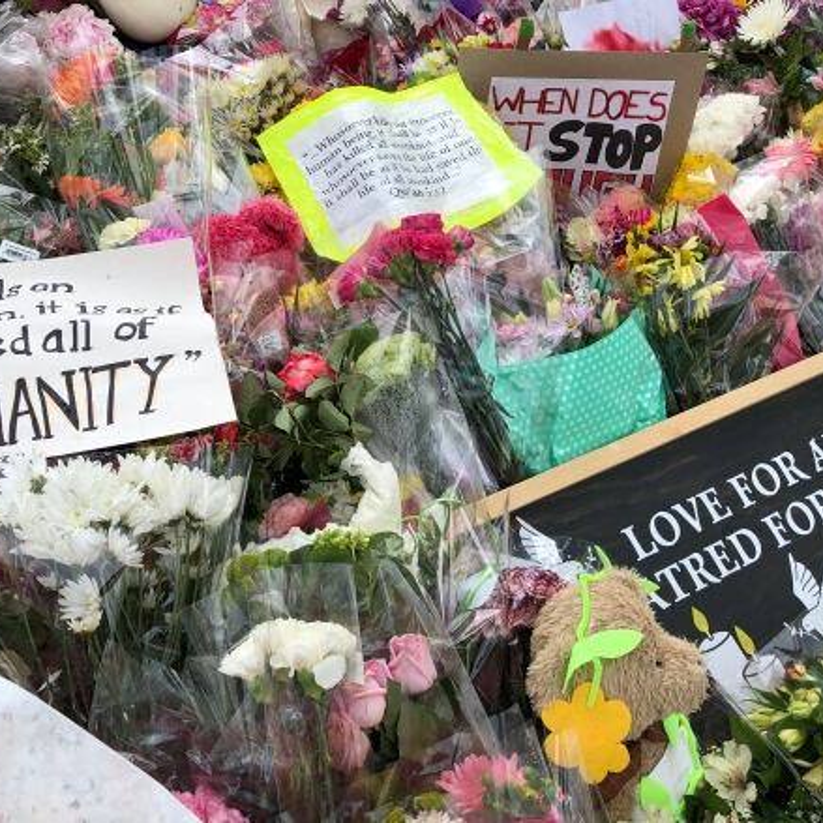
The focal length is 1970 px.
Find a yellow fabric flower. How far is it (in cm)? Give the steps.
Position in the image: (587, 733)
Endpoints: (557, 702), (621, 771)
Apparent size = √((621 − 557)² + (771 − 702)²) = 94 px
Actual size ≈ 6.6 cm
Depth = focal length × actual size ÷ apparent size = 1970 × 6.6 ÷ 94 = 138.3 cm
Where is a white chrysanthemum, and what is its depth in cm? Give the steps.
Position in the image: (297, 653)
Endpoints: (227, 653), (359, 653)
Apparent size = 359 − 227 = 132 px
Actual size ≈ 8.6 cm
Depth = focal length × actual size ÷ apparent size = 1970 × 8.6 ÷ 132 = 128.3 cm
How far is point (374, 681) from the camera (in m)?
1.33
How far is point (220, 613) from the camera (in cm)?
136.4
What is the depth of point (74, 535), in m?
1.35
